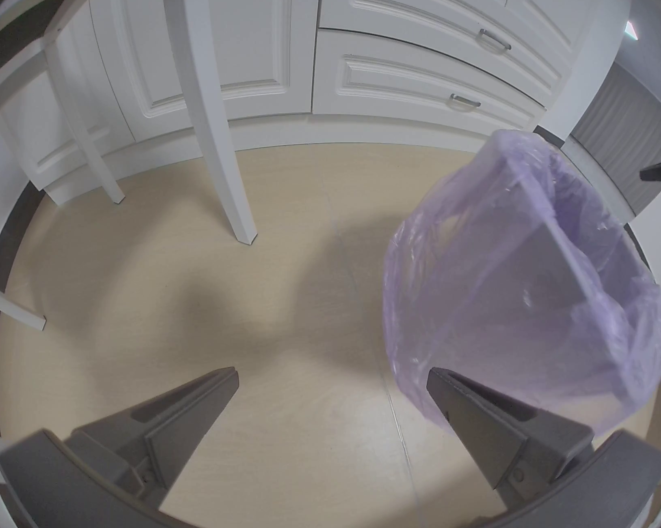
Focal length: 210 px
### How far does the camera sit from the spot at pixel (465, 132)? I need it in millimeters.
about 511 millimeters

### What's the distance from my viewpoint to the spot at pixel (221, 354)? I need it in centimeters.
about 24.2 centimeters

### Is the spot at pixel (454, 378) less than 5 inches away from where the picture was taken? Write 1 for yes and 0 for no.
1

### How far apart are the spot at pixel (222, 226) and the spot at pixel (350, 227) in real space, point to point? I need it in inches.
about 8.8 inches

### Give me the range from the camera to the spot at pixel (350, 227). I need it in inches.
about 14.3 inches

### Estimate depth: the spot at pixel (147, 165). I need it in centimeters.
about 38.8 centimeters

